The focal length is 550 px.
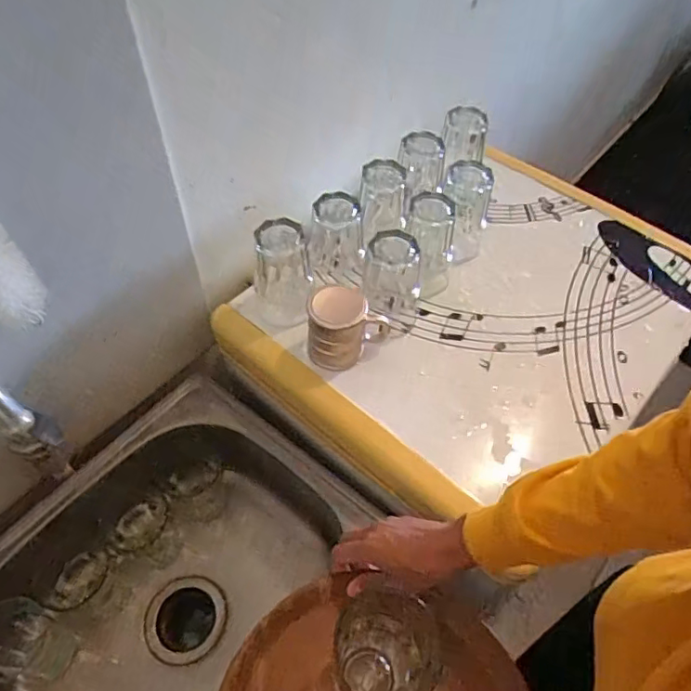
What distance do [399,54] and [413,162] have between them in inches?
7.18

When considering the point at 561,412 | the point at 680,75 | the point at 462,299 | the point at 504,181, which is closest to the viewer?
the point at 561,412

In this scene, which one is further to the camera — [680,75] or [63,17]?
[680,75]

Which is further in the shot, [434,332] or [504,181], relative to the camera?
[504,181]

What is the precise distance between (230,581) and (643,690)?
531 mm

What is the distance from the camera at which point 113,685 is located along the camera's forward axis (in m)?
0.687

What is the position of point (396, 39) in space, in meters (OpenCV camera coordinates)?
(0.074, -0.447, 0.802)

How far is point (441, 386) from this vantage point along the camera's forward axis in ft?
2.327

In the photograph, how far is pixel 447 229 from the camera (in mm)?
739

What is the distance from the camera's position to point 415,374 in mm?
716

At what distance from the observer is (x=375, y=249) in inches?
26.68

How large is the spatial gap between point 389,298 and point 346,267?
0.298ft

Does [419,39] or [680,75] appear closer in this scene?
[419,39]

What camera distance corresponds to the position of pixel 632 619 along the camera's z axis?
468 mm

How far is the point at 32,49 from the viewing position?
488 mm

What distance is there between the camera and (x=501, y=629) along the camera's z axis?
0.691 m

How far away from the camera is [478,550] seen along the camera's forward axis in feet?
1.529

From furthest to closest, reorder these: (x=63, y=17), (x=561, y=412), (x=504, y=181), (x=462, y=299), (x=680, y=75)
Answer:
(x=680, y=75) > (x=504, y=181) > (x=462, y=299) > (x=561, y=412) > (x=63, y=17)

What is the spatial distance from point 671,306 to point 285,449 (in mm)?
586

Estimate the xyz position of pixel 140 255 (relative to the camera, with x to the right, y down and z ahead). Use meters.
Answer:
(-0.252, -0.110, 0.676)

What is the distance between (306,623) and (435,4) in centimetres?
71.8

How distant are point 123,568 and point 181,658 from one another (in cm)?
14.2

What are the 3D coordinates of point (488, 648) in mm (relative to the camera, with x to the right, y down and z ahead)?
(139, 295, 534)
